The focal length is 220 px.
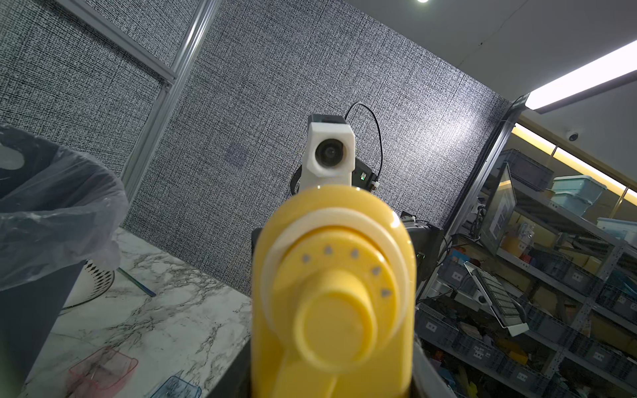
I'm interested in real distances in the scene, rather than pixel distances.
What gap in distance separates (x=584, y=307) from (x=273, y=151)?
95.37 inches

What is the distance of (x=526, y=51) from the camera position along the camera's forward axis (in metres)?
1.563

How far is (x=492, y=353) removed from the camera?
5.330 ft

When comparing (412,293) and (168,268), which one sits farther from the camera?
(168,268)

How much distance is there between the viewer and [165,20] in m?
0.597

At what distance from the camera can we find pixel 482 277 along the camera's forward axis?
60.4 cm

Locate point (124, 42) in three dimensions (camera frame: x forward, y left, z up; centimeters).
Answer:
(51.4, 46.5, 34.8)

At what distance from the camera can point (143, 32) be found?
1.840 feet

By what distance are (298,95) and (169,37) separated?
383 mm

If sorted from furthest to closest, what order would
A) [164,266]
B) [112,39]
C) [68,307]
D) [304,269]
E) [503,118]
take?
[503,118], [164,266], [112,39], [68,307], [304,269]

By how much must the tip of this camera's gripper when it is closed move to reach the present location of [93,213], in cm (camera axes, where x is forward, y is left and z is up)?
(8.7, 19.1, 4.2)

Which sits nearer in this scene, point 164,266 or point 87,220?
point 87,220

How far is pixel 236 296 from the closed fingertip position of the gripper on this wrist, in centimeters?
64.4

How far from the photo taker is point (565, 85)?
51.4cm

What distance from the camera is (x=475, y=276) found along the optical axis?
608 millimetres

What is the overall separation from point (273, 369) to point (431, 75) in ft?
2.772

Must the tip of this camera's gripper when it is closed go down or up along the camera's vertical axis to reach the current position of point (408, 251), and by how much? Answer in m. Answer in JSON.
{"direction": "up", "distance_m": 0.037}

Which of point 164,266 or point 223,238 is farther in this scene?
point 223,238

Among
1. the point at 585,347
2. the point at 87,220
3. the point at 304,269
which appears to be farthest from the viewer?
the point at 585,347

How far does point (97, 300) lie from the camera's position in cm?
42.0

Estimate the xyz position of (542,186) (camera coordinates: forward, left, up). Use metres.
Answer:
(1.605, -1.569, 0.116)

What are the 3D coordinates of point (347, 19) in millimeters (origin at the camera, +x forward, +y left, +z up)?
(694, -69, 538)

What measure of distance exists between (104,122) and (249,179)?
378 millimetres

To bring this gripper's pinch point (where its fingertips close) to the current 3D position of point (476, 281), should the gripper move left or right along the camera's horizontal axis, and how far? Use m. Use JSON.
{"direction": "right", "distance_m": 0.410}

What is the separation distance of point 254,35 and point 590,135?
269.5 cm

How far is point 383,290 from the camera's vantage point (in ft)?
0.187

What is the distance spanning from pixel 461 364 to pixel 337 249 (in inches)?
95.32
